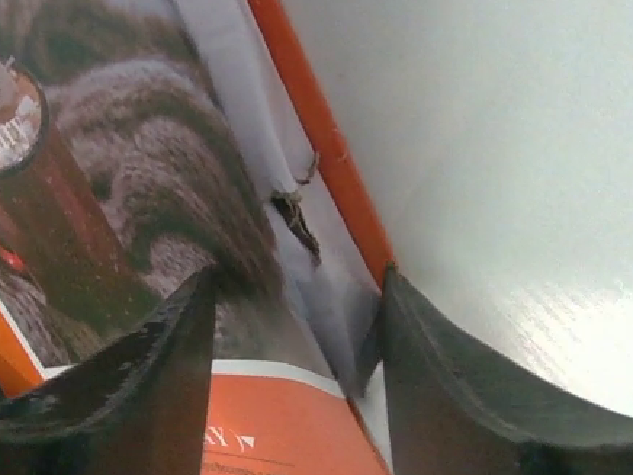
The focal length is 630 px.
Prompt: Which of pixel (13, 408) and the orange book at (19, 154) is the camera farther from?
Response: The orange book at (19, 154)

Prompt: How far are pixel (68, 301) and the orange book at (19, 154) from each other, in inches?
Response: Approximately 1.9 inches

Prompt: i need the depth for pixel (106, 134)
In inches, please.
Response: Approximately 5.8 inches

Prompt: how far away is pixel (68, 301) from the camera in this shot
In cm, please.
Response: Approximately 19.0 centimeters

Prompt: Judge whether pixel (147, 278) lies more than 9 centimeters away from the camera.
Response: Yes

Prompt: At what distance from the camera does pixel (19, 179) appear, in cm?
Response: Approximately 17.2 centimeters

